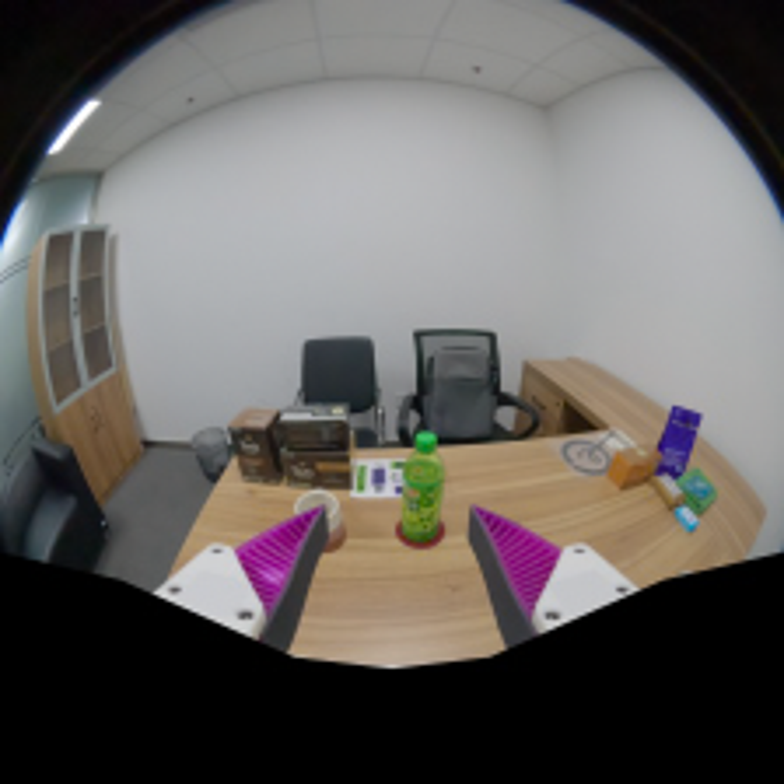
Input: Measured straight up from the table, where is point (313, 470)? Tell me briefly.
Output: It's 0.053 meters up.
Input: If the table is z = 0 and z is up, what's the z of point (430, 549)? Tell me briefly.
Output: It's 0.000 meters up.
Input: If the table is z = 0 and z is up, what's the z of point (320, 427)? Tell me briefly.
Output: Its height is 0.150 meters.
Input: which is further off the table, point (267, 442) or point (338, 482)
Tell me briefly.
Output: It's point (267, 442).
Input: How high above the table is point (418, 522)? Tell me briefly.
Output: It's 0.053 meters up.
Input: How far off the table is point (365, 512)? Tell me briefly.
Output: Its height is 0.000 meters.
